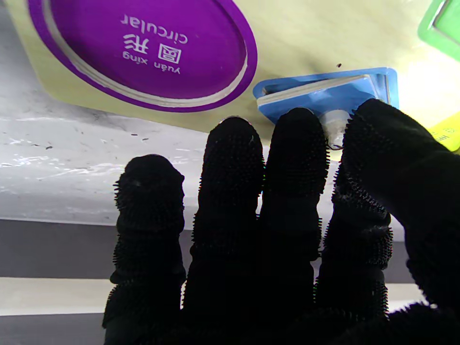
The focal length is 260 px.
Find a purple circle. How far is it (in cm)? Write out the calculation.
Pixel: (172, 47)
Opposite edges: (54, 56), (256, 56)
Size in pixels = 256 - 54 = 202 px
Actual size ≈ 5.0 cm
Distance = focal length · actual size / size in pixels = 260 · 5.0 / 202 = 6.4 cm
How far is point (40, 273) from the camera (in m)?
0.293
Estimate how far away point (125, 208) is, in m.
0.094
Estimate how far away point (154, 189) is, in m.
0.093
